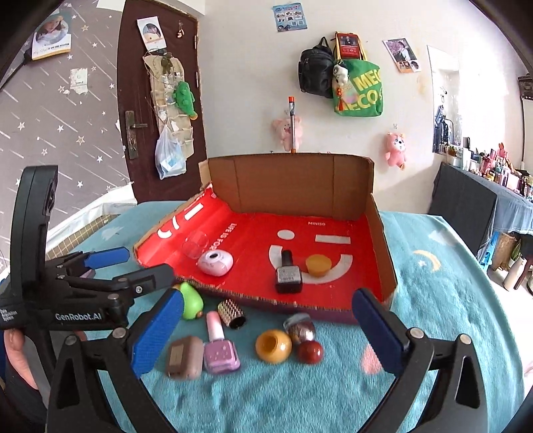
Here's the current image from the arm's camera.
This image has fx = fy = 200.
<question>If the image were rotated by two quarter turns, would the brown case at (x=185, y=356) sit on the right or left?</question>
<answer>right</answer>
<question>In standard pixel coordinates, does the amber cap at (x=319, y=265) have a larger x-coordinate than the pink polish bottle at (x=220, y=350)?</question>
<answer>yes</answer>
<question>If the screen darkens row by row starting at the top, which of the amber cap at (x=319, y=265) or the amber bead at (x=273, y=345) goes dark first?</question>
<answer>the amber cap</answer>
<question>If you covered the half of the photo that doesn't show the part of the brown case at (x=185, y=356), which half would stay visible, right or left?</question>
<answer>left</answer>
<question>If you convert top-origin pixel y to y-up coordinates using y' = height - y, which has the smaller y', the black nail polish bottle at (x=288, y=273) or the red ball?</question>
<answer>the red ball</answer>
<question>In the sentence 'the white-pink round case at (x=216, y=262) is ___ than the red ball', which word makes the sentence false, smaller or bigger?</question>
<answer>smaller</answer>
